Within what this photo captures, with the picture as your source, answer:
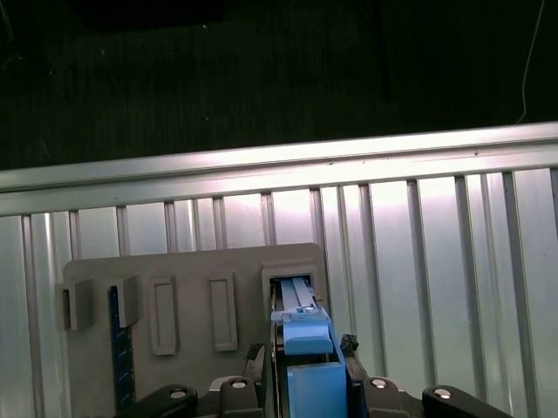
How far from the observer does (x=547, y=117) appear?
42.94 inches

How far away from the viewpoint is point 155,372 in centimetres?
26.7

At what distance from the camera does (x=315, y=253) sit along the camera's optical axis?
0.891ft

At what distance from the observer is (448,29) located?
1.098 metres

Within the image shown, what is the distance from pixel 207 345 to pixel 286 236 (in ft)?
0.343

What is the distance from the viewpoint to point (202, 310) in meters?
0.267

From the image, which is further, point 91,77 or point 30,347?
point 91,77

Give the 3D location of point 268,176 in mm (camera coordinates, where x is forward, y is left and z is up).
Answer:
(281, 8, 30)

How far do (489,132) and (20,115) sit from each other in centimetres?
129.3

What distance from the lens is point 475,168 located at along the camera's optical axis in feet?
0.922

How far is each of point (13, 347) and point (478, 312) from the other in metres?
0.376

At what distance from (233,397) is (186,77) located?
44.24 inches

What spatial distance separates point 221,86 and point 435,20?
72.1cm

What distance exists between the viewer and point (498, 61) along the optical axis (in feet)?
3.596

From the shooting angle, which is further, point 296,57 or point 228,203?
point 296,57

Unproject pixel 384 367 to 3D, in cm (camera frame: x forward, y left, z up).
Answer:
(27.6, -8.5, -12.3)

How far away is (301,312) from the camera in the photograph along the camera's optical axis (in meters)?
0.164

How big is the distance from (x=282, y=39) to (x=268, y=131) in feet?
0.986

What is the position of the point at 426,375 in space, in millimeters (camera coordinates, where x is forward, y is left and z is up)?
(276, -120, -130)

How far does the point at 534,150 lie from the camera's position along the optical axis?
282 mm

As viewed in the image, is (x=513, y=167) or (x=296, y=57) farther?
(x=296, y=57)
